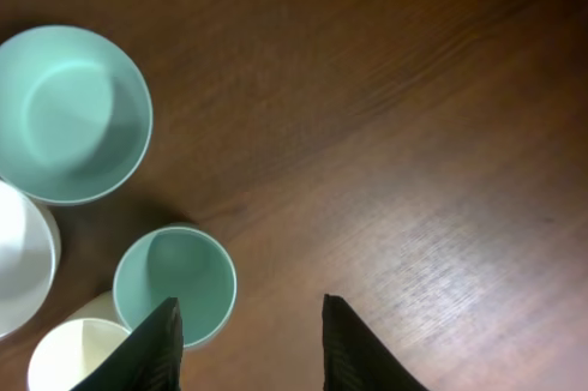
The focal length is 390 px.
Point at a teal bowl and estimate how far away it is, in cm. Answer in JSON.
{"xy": [61, 98], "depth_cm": 30.2}
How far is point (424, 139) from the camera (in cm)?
33.3
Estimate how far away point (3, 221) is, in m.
0.301
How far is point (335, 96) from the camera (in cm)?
32.3
